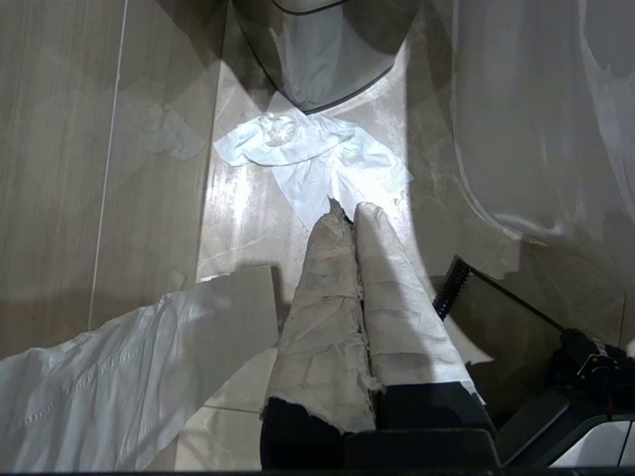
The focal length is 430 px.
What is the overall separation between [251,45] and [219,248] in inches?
10.70

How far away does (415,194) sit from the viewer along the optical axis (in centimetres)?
59.4

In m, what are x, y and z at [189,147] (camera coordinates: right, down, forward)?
(-0.150, -0.106, 0.509)

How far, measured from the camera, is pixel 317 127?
586 mm

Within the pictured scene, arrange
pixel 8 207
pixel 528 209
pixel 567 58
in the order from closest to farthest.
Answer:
pixel 8 207, pixel 567 58, pixel 528 209

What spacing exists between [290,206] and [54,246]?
33.6 cm

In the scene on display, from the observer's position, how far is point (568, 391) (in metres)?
0.405

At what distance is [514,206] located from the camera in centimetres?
52.3

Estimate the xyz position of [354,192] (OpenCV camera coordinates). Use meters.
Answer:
(0.049, -0.062, 0.591)

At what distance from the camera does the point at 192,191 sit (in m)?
0.545

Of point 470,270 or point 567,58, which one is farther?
point 470,270

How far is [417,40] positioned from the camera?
0.602 metres

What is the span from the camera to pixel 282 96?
58.1 cm

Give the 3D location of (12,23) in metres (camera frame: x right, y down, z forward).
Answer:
(-0.157, -0.110, 0.222)

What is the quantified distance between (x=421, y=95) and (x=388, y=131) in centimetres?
6.7

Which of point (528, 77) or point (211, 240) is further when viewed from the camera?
point (211, 240)

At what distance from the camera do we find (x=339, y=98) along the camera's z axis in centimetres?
57.0

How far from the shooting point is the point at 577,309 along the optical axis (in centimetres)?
60.3

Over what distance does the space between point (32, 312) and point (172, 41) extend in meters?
0.287

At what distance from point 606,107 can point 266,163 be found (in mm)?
411

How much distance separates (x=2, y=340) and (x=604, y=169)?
37.3 cm

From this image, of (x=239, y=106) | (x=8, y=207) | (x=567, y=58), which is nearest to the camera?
(x=8, y=207)
